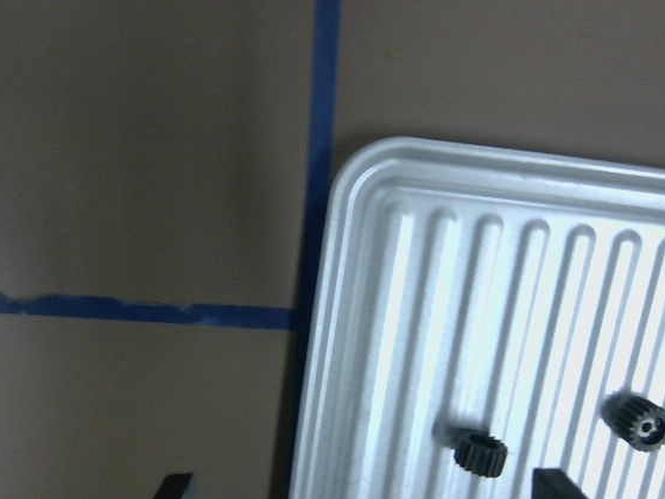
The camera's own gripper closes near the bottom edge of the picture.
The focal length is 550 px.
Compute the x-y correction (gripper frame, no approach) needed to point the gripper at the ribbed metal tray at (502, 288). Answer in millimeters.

right 67 millimeters / up 48 millimeters

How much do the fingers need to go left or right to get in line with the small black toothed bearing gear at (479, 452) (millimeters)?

right 54 millimeters

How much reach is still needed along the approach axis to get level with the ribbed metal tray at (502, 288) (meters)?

0.084 meters

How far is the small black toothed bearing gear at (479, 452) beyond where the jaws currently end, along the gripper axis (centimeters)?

6.8 centimeters

